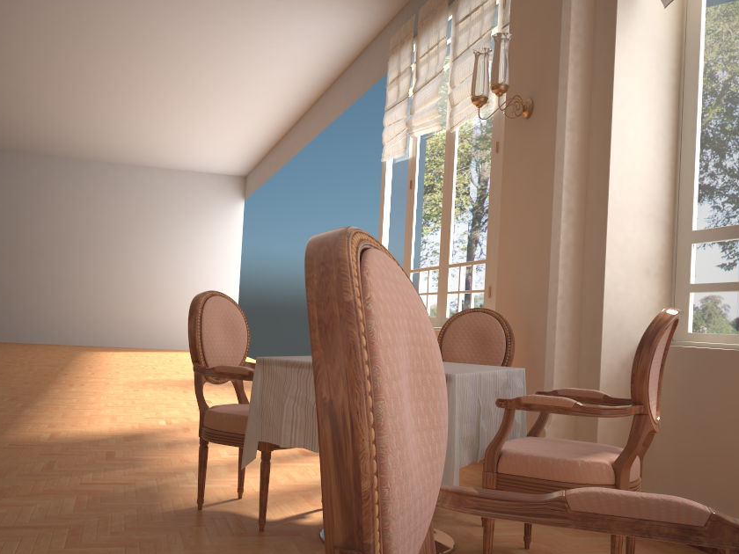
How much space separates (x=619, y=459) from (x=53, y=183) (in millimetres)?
16086

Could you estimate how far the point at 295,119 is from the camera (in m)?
12.4

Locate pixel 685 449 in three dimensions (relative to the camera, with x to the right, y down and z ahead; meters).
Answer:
(1.30, 0.71, 3.24)

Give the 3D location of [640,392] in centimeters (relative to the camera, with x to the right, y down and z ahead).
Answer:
(84, 36, 244)

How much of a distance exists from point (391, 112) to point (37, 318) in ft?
38.0

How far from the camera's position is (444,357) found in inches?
151

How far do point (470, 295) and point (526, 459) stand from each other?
10.5 feet

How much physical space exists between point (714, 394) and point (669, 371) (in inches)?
11.0

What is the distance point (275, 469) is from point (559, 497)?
3.37 meters

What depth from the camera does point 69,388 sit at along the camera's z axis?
7745 millimetres

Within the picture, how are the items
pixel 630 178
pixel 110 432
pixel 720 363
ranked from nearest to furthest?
pixel 720 363, pixel 630 178, pixel 110 432

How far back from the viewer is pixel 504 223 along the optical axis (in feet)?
13.6

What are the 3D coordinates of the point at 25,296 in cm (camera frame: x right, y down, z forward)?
(-727, 42, 1619)

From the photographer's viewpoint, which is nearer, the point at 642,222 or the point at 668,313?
the point at 668,313

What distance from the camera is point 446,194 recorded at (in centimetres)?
623

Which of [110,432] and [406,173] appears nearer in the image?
[110,432]

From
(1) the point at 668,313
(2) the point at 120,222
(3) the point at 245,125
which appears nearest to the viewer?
(1) the point at 668,313

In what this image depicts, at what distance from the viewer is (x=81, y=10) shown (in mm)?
8349

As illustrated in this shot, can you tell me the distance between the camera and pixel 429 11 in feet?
22.2

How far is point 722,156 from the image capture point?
11.2ft

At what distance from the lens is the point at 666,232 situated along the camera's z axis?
363 centimetres

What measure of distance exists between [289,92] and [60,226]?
7874 millimetres
